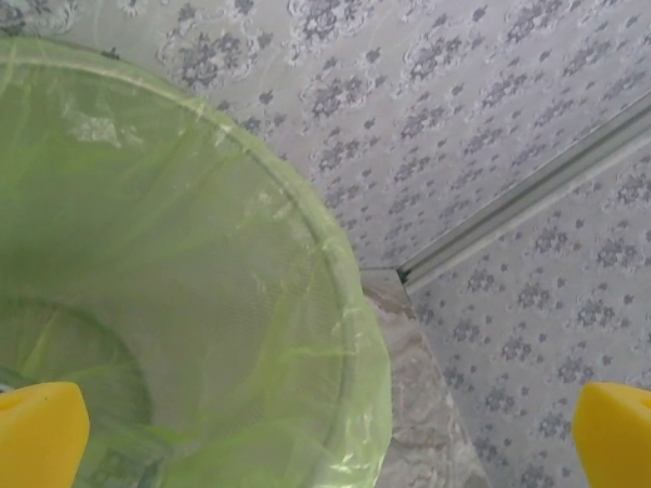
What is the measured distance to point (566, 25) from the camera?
0.417m

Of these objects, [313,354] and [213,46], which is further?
[213,46]

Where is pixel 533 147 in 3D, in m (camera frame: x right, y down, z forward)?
(0.263, -0.123, 0.615)

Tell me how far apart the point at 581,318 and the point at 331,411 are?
555mm

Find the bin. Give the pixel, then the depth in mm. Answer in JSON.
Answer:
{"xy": [334, 269], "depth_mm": 305}

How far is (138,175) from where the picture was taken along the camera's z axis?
0.319 metres

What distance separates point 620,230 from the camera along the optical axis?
0.642 meters

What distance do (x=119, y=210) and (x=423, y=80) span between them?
26.7cm

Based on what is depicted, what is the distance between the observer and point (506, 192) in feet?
2.357

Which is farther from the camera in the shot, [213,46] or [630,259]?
[630,259]

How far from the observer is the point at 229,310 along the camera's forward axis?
34.7 cm

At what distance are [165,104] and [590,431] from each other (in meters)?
0.279

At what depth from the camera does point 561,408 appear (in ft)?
2.289

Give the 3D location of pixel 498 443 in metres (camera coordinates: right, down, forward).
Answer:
(0.267, 0.307, 0.765)

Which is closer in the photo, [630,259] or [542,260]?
[630,259]

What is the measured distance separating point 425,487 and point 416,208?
35.8cm

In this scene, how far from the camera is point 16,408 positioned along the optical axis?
0.256ft

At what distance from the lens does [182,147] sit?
12.20 inches
